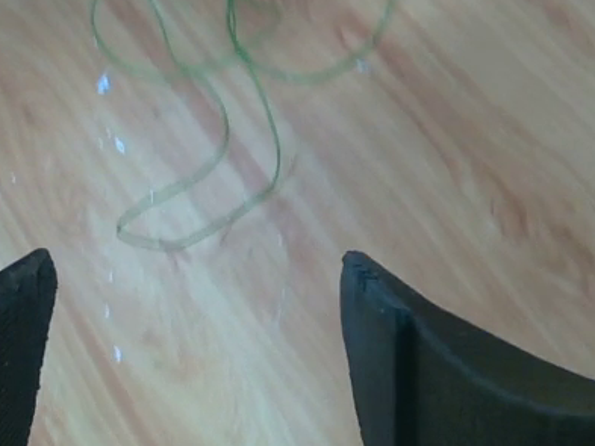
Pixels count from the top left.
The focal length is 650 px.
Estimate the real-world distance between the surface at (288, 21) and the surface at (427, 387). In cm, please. 31.3
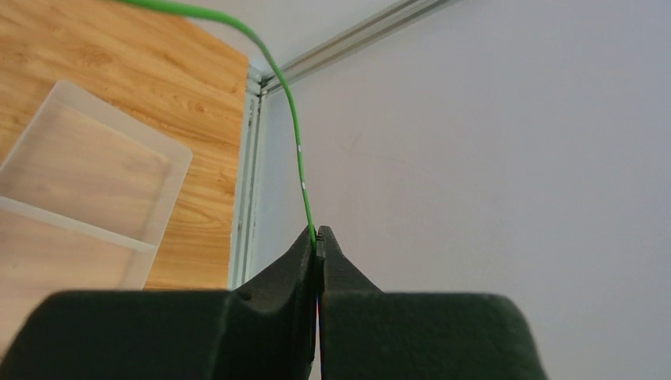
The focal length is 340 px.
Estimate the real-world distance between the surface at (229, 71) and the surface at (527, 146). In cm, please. 51.4
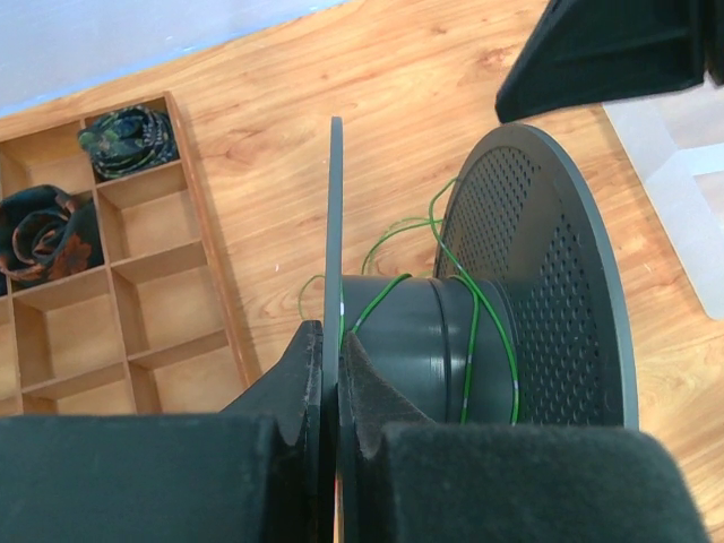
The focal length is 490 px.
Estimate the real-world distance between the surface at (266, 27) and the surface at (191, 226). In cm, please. 27.3
